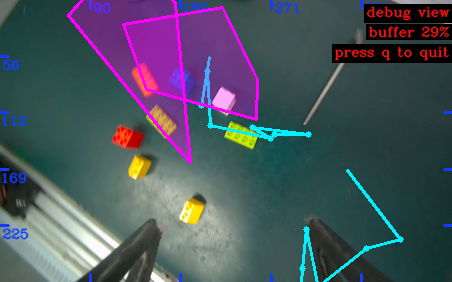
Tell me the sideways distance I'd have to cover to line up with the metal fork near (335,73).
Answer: 0.226 m to the right
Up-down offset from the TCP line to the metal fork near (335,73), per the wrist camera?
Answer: 0.053 m up
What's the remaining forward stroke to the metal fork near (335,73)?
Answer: Around 0.306 m
